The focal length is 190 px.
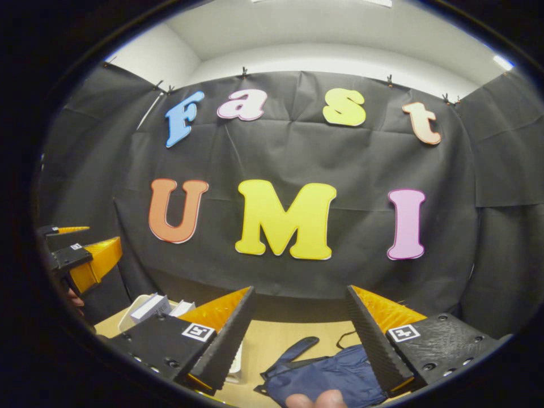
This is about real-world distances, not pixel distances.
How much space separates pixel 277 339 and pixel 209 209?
2.049 ft

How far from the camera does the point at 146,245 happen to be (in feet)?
2.238

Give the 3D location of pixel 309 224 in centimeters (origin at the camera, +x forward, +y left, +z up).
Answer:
(62.8, -12.7, -7.9)

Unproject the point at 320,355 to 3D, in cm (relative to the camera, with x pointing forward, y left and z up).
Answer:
(39.4, -13.3, -54.9)

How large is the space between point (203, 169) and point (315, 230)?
0.530 meters

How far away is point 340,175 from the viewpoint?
0.616 meters

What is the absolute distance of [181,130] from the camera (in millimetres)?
792

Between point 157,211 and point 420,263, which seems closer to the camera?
point 420,263

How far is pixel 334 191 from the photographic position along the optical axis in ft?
2.023

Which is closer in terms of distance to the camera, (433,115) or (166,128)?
(433,115)

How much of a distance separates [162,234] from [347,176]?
2.597 feet

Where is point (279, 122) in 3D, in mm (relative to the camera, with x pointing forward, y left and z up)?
(684, -20, 369)

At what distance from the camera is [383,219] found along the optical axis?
56.3cm

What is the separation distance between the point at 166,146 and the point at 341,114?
0.804 meters

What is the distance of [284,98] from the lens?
689 mm

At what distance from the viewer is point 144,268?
654 mm

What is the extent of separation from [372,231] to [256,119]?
671mm

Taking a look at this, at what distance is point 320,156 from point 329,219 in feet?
0.841

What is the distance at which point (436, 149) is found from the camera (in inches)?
20.22

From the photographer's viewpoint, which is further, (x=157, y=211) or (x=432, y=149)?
(x=157, y=211)

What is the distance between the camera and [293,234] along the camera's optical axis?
0.644m
